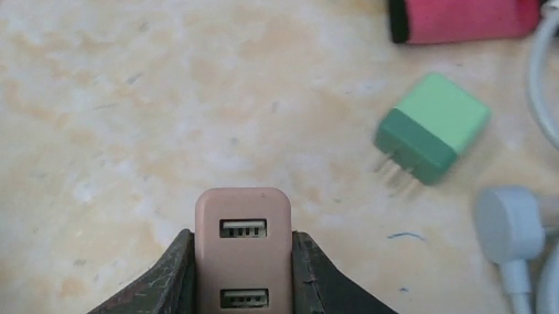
- the plug at (243, 214) separation from fingertips: 27mm.
